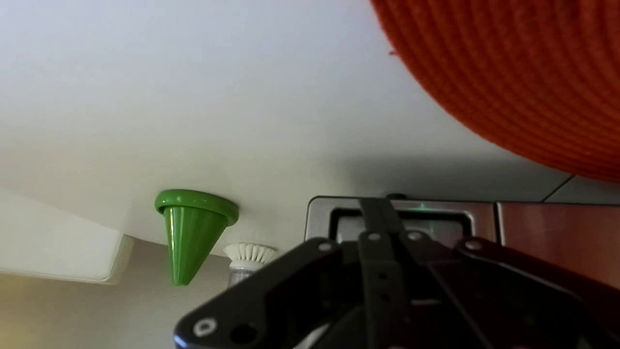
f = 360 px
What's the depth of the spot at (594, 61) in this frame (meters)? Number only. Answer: 0.109
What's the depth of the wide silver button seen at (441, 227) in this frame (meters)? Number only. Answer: 0.166
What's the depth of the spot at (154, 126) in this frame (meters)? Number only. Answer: 0.185
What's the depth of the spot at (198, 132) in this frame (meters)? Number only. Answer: 0.186
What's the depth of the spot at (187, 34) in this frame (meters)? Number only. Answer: 0.120
